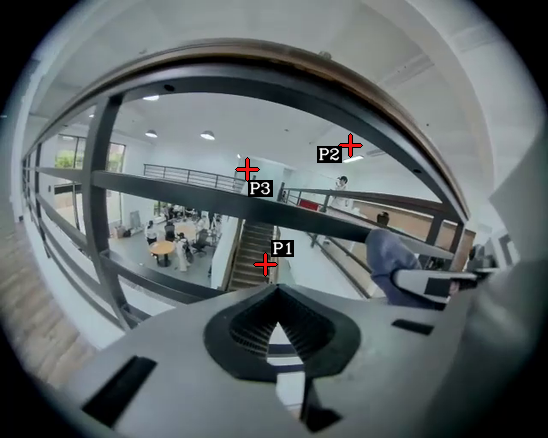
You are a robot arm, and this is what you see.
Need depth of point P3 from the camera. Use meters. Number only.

7.53

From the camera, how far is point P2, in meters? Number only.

4.54

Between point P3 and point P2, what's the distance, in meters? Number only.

5.74

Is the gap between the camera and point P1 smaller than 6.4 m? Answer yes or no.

Yes.

